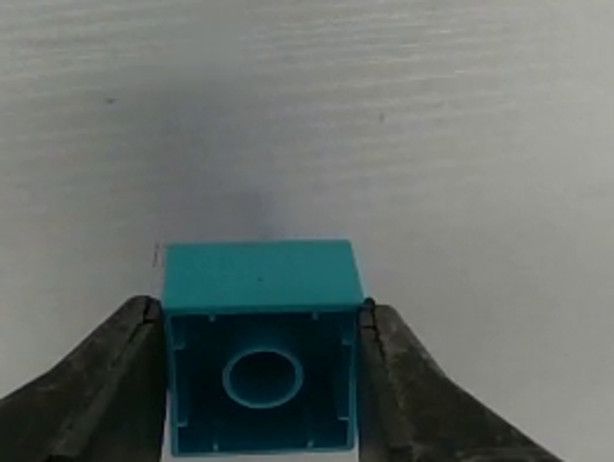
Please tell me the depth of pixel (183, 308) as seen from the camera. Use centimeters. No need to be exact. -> 14 cm.
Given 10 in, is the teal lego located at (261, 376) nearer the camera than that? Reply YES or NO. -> YES.
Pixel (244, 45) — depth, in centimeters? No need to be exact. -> I'd estimate 19 cm.
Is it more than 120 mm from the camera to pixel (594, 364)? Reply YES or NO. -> YES.
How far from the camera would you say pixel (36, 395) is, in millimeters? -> It's roughly 101 mm from the lens.
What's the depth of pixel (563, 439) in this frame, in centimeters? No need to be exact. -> That's 25 cm.
